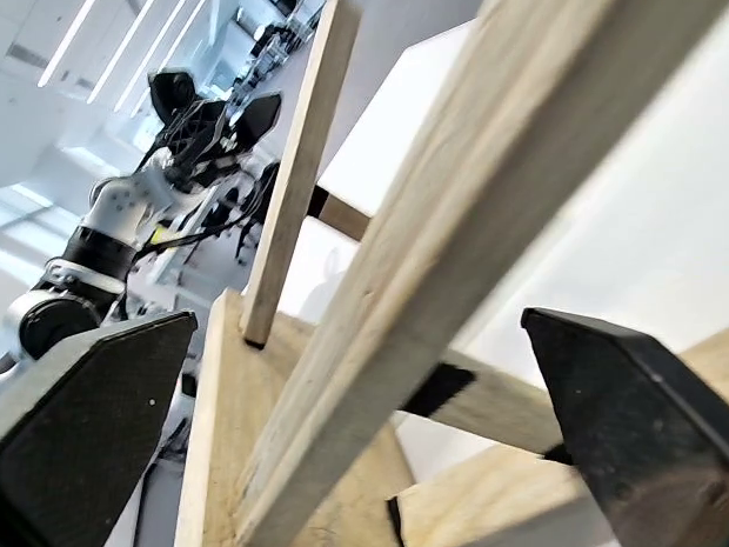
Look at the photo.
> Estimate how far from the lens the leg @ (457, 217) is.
It's about 67 millimetres away.
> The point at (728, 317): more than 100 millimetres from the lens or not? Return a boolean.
True
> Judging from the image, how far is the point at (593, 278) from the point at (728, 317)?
Looks like 67 millimetres.
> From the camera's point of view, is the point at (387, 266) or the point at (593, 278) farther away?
The point at (593, 278).
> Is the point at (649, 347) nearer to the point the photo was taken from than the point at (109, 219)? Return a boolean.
True
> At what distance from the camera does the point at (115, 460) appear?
Roughly 66 millimetres from the viewpoint.
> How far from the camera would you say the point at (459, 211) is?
67 millimetres.
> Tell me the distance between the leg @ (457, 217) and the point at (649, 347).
Roughly 42 millimetres in a straight line.
